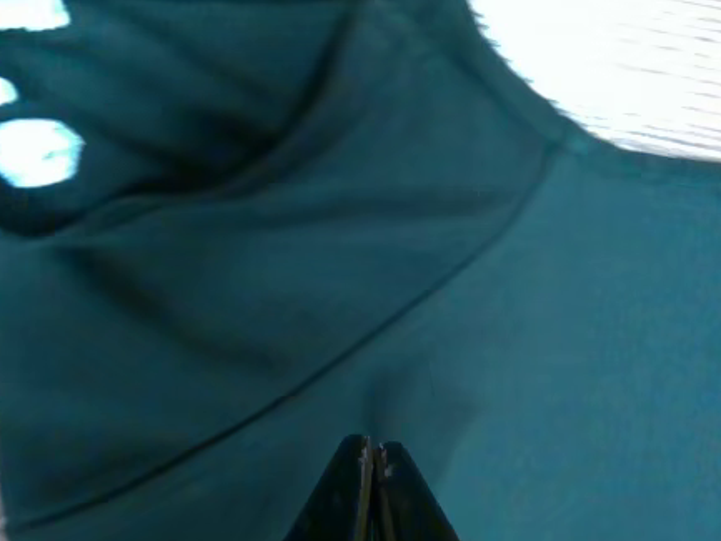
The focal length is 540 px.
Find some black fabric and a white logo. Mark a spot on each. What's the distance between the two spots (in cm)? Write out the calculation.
Black fabric: at (343, 252), depth ≈ 15.7 cm
White logo: at (32, 150), depth ≈ 14.3 cm
Difference in the image plane ≈ 8.6 cm
Depth difference = 15.7 - 14.3 = 1.4 cm
Total distance = sqrt(difference in the image plane^2 + depth difference^2) = sqrt(8.6^2 + 1.4^2) = 8.7 cm
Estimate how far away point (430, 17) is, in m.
0.15
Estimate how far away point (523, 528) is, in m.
0.19
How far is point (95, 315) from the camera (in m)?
0.15
